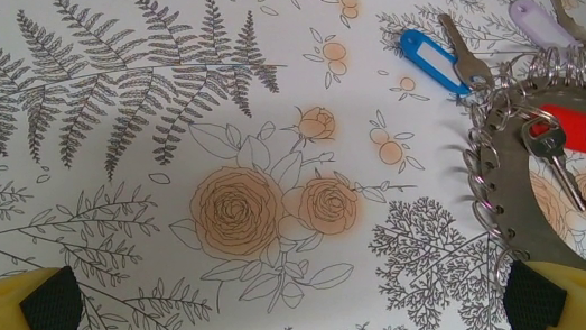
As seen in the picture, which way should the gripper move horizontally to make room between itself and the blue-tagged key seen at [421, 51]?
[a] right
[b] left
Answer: b
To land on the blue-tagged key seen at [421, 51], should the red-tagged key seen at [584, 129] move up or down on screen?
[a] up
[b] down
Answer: a
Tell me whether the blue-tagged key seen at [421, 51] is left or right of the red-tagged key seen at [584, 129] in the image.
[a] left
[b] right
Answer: a
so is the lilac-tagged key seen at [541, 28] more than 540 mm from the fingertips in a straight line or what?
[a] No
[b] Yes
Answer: a
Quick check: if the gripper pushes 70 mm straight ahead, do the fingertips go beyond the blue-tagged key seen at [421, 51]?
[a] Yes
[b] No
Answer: b
